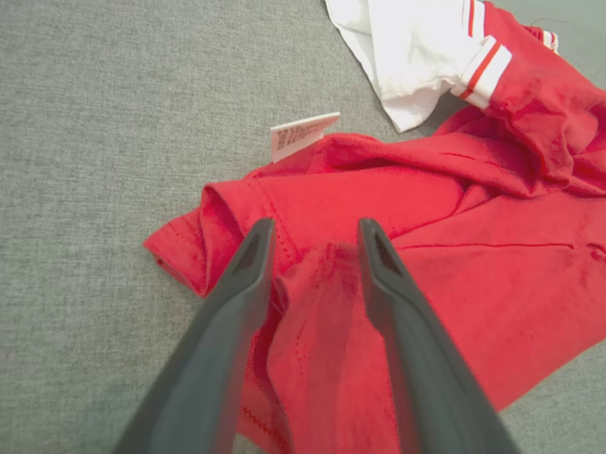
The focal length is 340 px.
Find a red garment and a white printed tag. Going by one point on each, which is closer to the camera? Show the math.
Red garment: pixel (537, 206), depth ≈ 17.7 cm
White printed tag: pixel (292, 136), depth ≈ 12.7 cm
Depths: 12.7 < 17.7
Closer: white printed tag
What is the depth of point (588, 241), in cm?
18.0
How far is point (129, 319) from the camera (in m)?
0.119
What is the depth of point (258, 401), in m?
0.114
